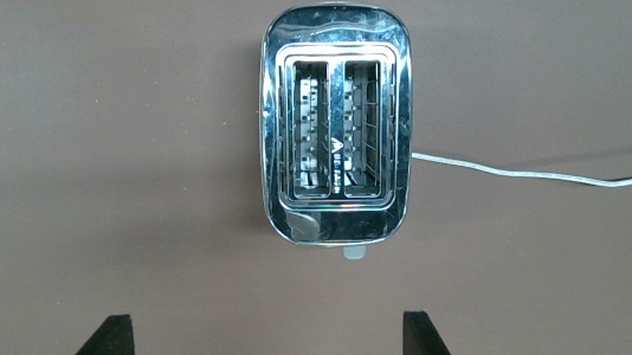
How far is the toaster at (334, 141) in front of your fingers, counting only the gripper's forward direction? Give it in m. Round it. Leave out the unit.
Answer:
0.32
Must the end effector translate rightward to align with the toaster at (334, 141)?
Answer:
Yep
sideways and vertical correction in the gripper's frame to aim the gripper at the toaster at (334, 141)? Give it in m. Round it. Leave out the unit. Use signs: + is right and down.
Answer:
0.05, -0.04
